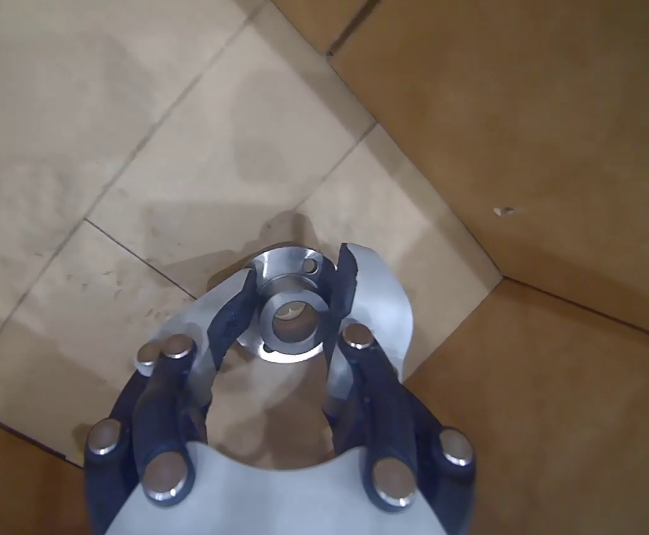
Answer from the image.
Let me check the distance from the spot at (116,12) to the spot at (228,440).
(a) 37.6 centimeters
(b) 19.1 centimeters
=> b
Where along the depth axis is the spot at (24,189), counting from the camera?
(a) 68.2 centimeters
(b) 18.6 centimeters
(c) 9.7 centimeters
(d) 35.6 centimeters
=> c
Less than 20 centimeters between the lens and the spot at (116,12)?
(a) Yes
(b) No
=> a
